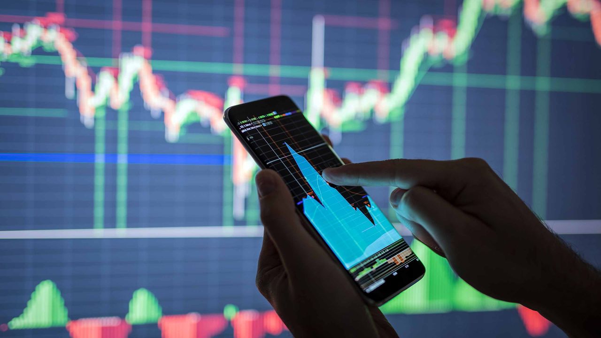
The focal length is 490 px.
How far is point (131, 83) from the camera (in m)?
0.420
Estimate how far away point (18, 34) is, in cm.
40.0
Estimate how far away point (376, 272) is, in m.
0.288
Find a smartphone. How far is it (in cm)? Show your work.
Location: (324, 198)
Opposite edges: (249, 103), (402, 290)
Size in the image = sqrt((402 - 249)^2 + (290 - 103)^2) = 242 px
Real size: about 14.8 cm
Depth = focal length * real size / size in the image = 490 * 14.8 / 242 = 30.0 cm
